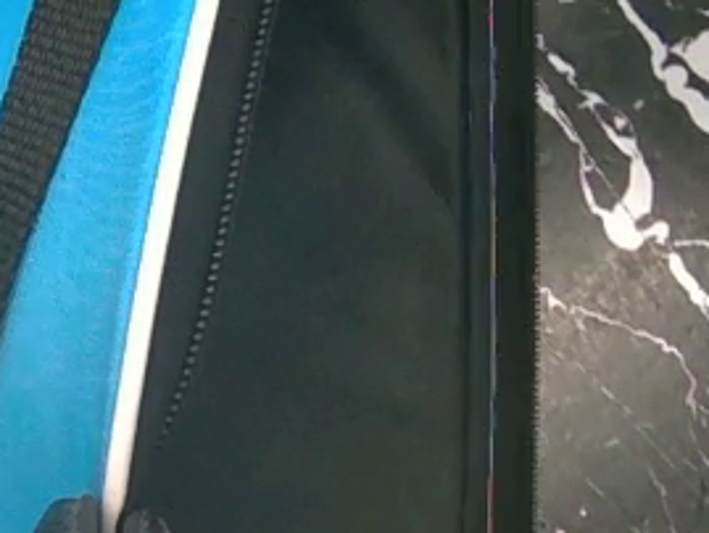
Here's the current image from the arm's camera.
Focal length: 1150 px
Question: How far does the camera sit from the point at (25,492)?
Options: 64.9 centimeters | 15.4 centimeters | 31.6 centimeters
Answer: 15.4 centimeters

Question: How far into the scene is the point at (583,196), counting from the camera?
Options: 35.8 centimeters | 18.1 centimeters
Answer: 35.8 centimeters

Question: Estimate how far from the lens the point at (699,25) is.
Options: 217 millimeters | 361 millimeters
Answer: 361 millimeters

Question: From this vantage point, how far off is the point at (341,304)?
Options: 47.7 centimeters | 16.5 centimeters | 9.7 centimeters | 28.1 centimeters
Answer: 28.1 centimeters

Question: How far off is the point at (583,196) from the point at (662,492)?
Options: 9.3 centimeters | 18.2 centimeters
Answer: 9.3 centimeters

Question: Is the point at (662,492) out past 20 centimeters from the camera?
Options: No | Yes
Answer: Yes

